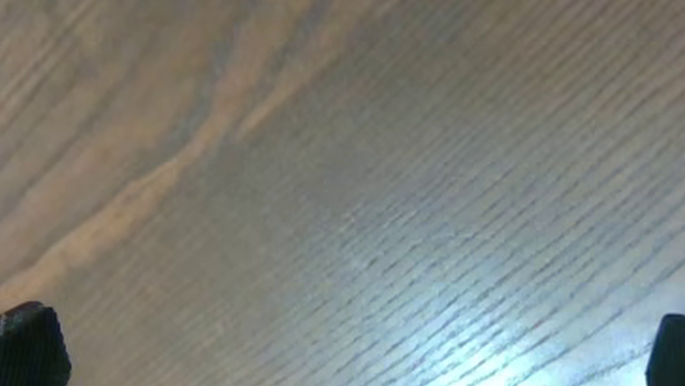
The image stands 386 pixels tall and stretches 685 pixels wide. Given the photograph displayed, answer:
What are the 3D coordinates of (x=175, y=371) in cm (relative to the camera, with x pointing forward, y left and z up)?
(28.9, 7.6, -8.1)

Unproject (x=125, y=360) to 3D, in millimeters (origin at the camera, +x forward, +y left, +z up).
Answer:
(293, 101, -77)

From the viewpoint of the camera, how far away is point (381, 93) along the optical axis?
0.239 metres

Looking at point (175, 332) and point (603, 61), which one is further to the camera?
point (175, 332)

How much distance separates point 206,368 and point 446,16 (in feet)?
0.613

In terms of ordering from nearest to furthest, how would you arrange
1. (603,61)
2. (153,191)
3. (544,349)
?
(603,61) → (544,349) → (153,191)

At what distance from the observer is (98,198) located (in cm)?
27.6

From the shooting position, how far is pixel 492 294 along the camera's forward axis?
249 millimetres

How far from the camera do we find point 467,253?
0.247 m

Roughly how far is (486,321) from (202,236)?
0.125 m

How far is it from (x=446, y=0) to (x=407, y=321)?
0.130 metres

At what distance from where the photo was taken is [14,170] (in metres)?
0.282

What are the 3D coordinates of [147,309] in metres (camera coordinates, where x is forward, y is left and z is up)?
(0.284, 0.089, -0.053)

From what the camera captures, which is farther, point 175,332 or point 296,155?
point 175,332

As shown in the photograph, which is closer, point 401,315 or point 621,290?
point 621,290

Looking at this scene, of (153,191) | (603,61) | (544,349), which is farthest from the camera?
(153,191)

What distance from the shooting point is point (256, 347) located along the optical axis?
277mm

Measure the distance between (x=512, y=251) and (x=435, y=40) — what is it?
8.8cm

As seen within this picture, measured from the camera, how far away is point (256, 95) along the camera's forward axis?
0.249 meters

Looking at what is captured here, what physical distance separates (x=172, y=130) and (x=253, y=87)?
42 millimetres

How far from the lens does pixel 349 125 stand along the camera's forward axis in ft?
0.802

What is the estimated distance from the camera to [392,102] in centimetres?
23.9

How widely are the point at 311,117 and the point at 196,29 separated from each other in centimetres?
6.0
